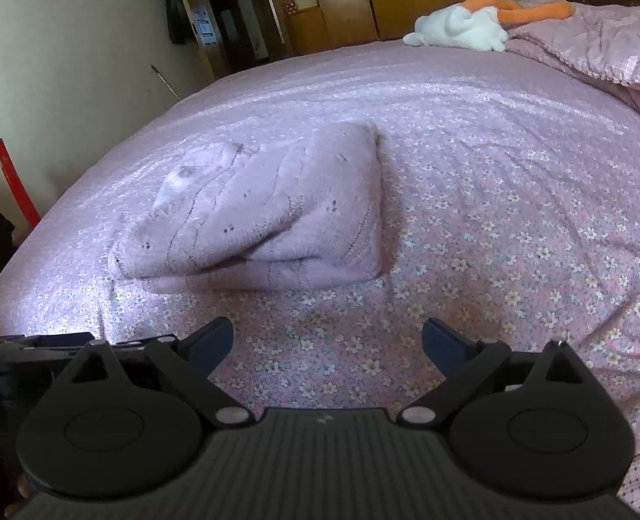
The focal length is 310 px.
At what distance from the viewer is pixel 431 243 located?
0.818ft

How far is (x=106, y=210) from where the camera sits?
53.7 centimetres

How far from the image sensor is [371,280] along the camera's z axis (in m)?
0.240

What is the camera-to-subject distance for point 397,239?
0.862ft

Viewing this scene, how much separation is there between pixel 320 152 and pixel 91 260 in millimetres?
386

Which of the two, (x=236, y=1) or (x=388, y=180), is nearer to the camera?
(x=388, y=180)

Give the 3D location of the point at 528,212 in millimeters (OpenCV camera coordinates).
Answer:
(190, -42, 243)

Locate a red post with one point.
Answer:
(14, 177)

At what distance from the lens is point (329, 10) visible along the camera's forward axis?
6.756 feet

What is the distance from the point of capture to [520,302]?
187 millimetres

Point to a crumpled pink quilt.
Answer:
(601, 38)

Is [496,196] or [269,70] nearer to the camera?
[496,196]

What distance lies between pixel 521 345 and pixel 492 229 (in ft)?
0.367

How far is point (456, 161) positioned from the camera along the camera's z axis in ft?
1.075

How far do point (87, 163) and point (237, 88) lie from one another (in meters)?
1.329

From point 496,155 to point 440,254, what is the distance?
0.588ft

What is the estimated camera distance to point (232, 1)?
2933 millimetres

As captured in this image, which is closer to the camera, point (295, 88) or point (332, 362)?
point (332, 362)

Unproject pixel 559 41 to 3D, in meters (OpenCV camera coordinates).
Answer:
(0.652, -0.595, 0.522)
